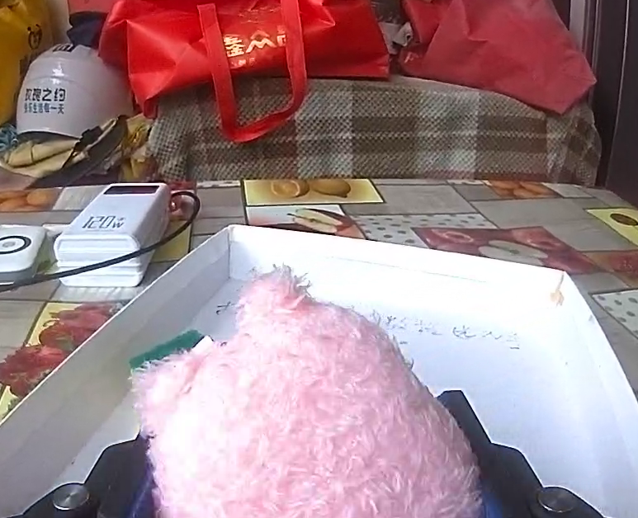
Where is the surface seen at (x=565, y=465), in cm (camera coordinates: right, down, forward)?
(11.8, 9.7, 20.7)

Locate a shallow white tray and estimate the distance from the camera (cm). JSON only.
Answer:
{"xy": [607, 401], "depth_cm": 21.9}

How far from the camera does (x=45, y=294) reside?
33.4 cm

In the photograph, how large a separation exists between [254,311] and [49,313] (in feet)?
0.90

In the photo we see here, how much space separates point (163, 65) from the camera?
635 millimetres

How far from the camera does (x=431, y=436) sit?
8.2 centimetres

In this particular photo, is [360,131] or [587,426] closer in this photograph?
[587,426]

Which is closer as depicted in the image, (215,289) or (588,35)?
(215,289)

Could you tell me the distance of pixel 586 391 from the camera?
246mm

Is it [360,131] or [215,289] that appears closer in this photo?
[215,289]

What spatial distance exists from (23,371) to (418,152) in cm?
63.7

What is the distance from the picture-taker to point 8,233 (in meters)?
0.40

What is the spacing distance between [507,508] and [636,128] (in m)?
0.93

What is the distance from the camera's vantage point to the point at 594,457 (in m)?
0.21

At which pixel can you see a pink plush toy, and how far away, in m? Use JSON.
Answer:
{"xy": [309, 483], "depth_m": 0.072}

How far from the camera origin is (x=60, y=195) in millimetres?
536

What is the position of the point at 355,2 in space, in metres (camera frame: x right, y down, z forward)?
(0.055, -0.379, 0.684)

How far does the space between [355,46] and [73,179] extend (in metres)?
0.46

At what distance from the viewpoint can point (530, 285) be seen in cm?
32.8
